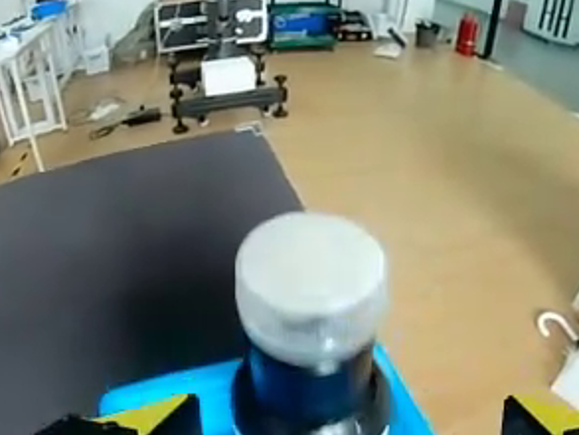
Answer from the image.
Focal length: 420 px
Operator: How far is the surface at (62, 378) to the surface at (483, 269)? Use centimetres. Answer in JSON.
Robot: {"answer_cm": 146.9}
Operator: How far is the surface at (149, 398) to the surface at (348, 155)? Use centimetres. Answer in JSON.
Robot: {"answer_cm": 199.5}
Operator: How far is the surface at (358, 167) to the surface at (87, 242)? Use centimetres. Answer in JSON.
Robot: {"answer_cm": 172.1}
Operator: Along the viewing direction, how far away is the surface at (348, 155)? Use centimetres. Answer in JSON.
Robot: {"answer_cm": 212.7}
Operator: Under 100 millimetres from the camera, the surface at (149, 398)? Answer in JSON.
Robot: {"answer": false}
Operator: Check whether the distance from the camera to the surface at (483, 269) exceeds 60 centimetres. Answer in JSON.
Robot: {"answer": true}
